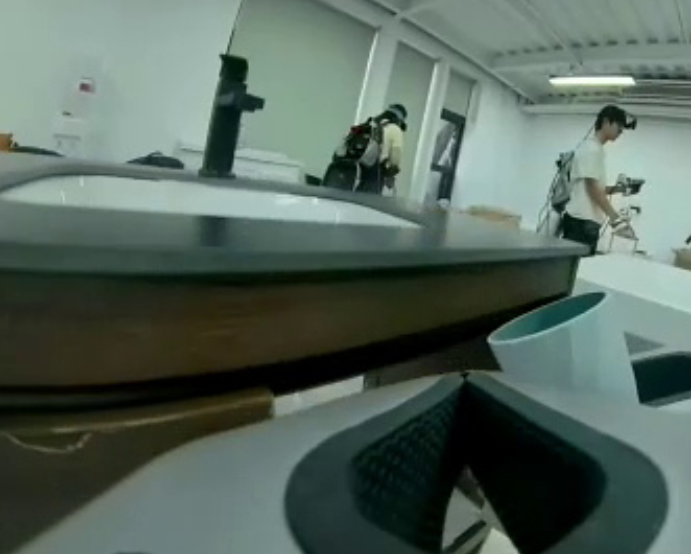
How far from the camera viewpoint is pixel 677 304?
0.705 m

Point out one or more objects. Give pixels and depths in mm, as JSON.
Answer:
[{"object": "cup", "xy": [577, 339], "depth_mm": 133}]

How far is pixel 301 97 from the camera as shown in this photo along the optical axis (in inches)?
124.69

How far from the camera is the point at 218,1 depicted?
235.7 cm

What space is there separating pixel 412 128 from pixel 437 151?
0.706 metres

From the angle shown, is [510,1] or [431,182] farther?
[431,182]

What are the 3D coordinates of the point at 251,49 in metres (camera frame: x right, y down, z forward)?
(-1.083, -2.168, 2.751)

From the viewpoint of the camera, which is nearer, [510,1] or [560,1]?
[560,1]

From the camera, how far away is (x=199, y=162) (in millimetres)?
2421

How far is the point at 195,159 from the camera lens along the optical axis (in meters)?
2.401

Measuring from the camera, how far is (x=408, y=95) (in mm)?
3657

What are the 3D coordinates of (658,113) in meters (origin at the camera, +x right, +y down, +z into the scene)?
(4.045, -2.129, 2.410)

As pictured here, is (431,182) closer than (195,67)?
No

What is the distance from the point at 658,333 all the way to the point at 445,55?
438.7 centimetres

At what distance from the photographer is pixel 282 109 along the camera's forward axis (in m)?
3.133

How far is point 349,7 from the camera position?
2.853 m

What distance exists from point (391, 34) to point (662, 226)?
4.585 meters

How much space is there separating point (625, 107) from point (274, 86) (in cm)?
466.5
